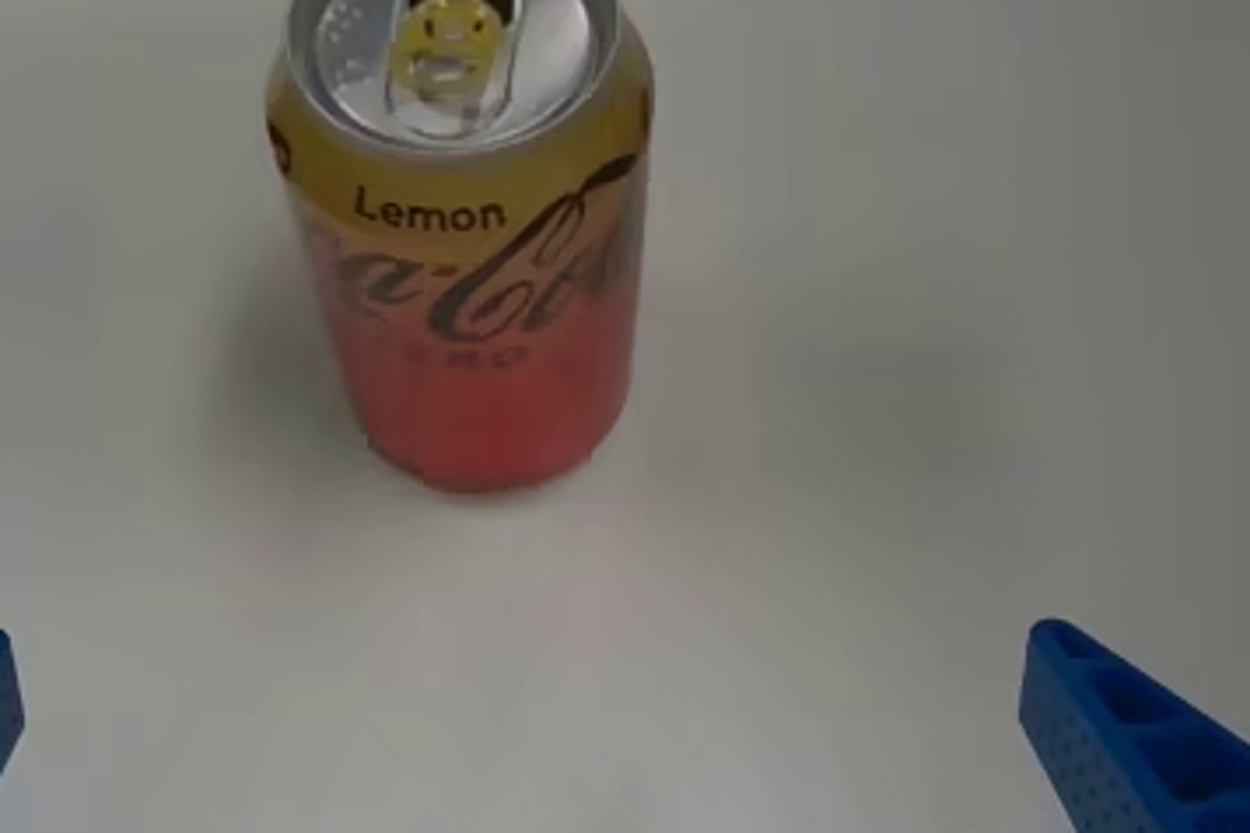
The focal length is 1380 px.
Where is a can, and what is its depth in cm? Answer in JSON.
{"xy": [463, 152], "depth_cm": 21.1}
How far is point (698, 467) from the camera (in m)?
0.316
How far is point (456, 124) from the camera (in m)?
0.213
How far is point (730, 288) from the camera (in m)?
0.341
